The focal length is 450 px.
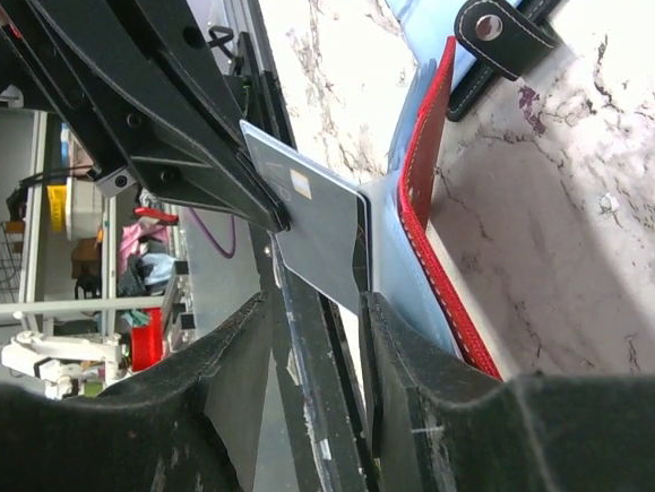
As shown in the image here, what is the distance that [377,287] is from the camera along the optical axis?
15.4 centimetres

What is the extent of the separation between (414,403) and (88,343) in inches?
44.78

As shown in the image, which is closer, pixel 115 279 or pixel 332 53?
pixel 332 53

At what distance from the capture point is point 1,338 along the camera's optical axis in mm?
2111

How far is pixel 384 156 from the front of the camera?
29.2 centimetres

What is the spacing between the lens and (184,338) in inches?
34.19

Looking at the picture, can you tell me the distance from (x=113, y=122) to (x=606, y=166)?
0.197m

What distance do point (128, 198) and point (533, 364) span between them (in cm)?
253.9

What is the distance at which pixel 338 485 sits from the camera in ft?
1.152

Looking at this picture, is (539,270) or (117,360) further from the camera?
(117,360)

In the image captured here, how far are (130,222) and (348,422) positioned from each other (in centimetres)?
221.7

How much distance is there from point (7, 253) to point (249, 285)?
2.074 meters

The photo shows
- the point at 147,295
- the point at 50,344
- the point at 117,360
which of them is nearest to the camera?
the point at 50,344

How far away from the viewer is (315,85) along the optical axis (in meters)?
0.385

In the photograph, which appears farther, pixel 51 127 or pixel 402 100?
pixel 51 127

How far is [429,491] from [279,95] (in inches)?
17.58

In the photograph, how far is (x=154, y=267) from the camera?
209.0 centimetres

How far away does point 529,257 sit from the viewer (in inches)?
7.58

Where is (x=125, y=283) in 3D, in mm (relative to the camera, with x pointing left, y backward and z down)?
(944, -2077, 174)

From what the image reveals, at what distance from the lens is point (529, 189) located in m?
0.192

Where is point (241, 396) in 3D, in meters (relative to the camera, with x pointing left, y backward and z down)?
(0.020, -0.103, 0.035)

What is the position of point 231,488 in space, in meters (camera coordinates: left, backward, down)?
(0.020, -0.093, 0.051)

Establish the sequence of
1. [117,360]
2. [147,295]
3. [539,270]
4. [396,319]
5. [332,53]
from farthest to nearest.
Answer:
[147,295] → [117,360] → [332,53] → [539,270] → [396,319]
